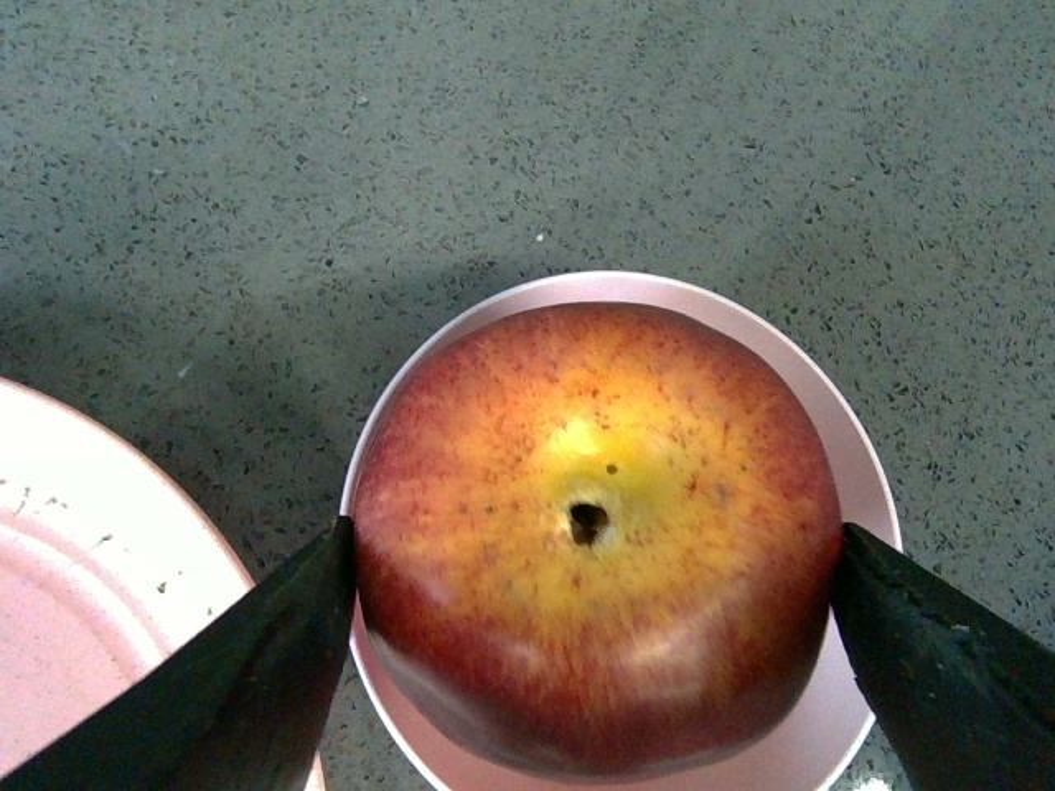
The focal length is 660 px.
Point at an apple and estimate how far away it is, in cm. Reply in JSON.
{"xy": [595, 506], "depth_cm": 8.5}
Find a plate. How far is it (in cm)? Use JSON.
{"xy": [119, 569], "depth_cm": 15.3}
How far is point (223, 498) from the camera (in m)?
0.168
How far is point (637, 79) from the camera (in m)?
0.226
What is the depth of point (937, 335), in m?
0.212
